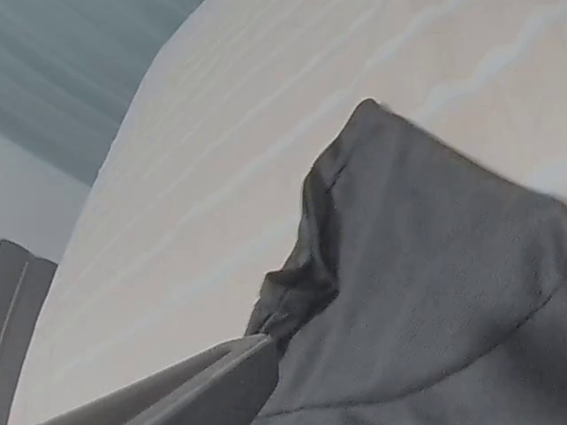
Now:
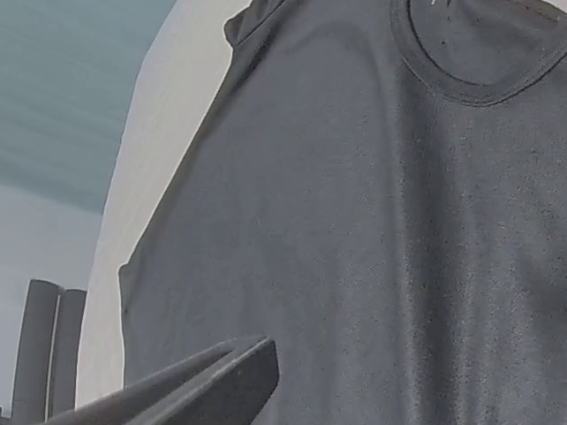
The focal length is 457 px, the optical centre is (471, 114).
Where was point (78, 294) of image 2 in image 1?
[47, 265]
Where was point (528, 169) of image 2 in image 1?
out of view
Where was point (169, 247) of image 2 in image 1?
out of view
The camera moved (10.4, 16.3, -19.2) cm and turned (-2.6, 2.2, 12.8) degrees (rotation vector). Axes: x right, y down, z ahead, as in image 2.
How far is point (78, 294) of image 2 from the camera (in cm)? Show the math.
In image 1: (47, 265)
Lens distortion: too large to triangulate
Estimated depth ≈ 168.7 cm
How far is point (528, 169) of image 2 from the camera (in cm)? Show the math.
In image 1: out of view, so can't triangulate
Estimated depth ≈ 17.4 cm
